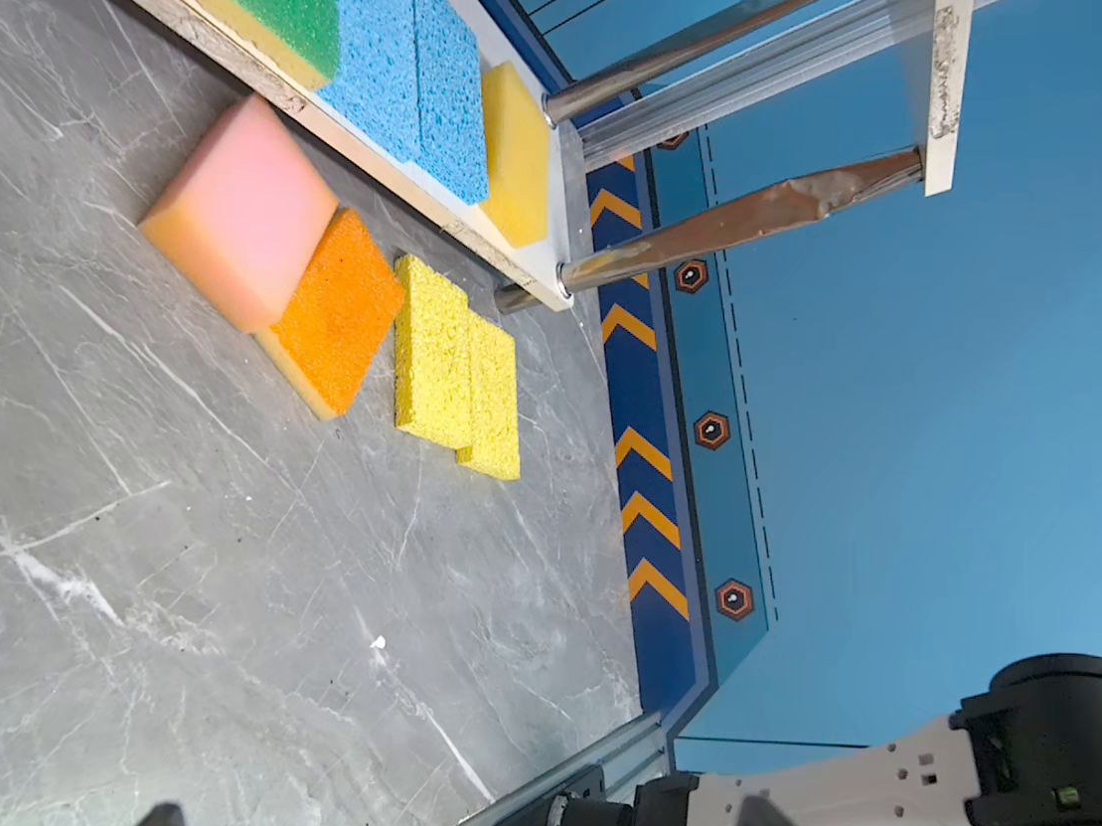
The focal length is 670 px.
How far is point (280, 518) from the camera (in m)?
0.37
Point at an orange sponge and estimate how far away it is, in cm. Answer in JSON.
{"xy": [325, 338], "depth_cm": 38.9}
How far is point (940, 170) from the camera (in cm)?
43.0
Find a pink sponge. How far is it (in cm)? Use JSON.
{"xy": [239, 218], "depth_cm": 33.5}
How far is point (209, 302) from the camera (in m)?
0.35
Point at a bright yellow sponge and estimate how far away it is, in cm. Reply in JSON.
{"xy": [438, 322], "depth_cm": 50.6}
